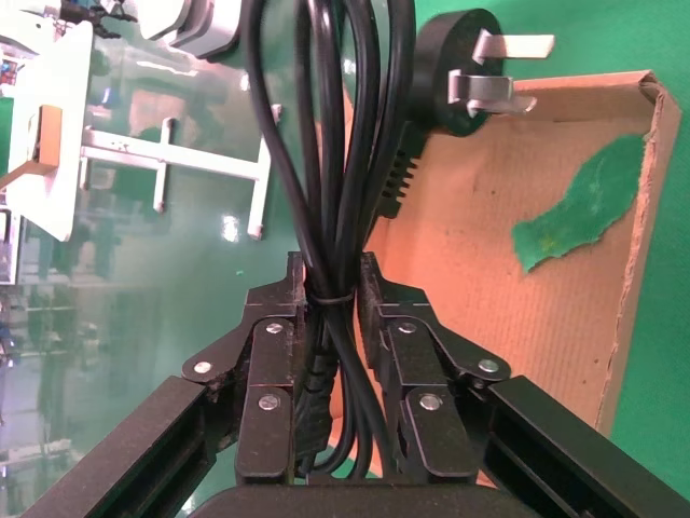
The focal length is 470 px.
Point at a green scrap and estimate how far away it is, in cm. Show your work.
Position in the image: (577, 206)
Edge pixels: (568, 188), (606, 230)
Size in pixels = √((606 - 568)² + (230 - 188)²) = 57 px
True size ≈ 3.1 cm
Distance from the camera = focal length · true size / size in pixels = 470 · 3.1 / 57 = 25.6 cm
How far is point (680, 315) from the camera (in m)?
0.232
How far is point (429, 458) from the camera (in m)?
0.081
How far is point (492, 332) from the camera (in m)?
0.303
